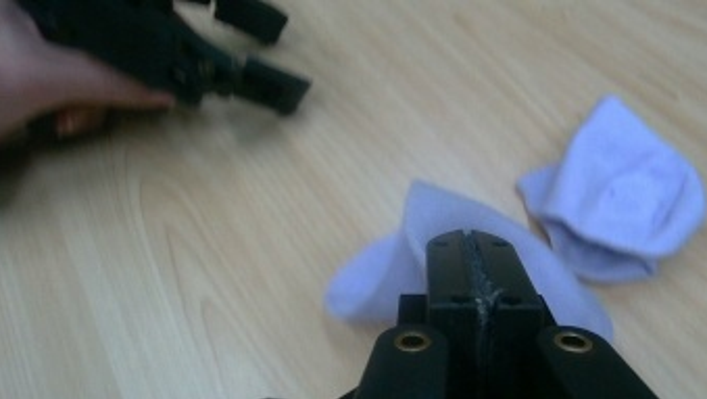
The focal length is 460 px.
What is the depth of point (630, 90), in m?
0.27
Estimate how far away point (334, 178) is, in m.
0.25
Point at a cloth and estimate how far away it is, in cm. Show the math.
Pixel: (616, 203)
Endpoints: (568, 151), (668, 254)
Size in pixels = √((668 − 568)² + (254 − 151)²) = 144 px
Real size ≈ 6.4 cm
Depth = focal length × real size / size in pixels = 460 × 6.4 / 144 = 20.4 cm
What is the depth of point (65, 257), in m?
0.23
